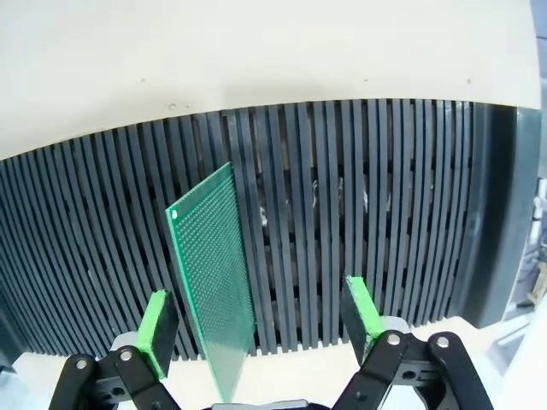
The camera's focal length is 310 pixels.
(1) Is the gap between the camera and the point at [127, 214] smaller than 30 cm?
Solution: Yes.
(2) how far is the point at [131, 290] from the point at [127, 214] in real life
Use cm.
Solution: Roughly 5.6 cm.
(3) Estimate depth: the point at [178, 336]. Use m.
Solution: Roughly 0.208 m.
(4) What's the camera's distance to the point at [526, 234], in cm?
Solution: Roughly 17.7 cm.
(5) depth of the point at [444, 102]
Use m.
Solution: Roughly 0.166 m.
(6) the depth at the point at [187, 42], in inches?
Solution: Roughly 6.3 in.
